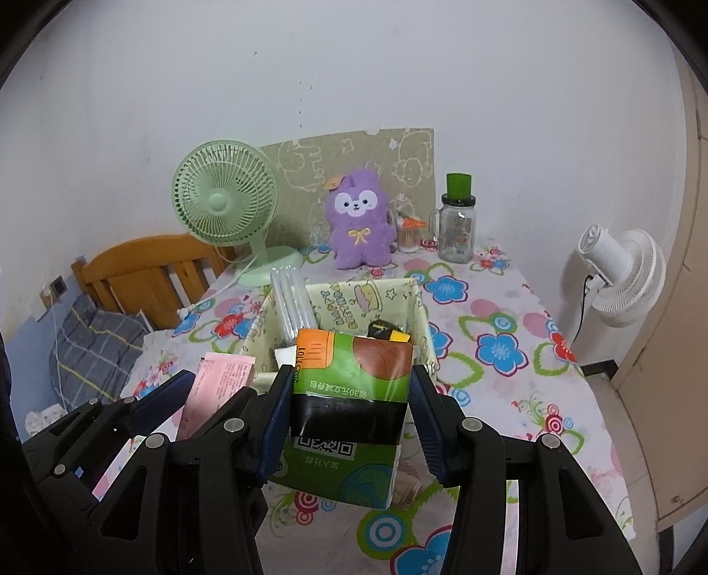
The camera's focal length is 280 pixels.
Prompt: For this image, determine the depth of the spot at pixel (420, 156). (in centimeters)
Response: 58cm

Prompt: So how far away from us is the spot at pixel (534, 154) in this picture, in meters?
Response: 0.53m

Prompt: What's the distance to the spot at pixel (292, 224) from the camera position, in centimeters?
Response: 69cm

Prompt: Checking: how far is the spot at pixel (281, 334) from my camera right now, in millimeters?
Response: 358mm

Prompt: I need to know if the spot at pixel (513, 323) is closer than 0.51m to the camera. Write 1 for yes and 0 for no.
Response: 1

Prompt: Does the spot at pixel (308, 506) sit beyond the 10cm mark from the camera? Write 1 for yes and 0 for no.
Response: 1

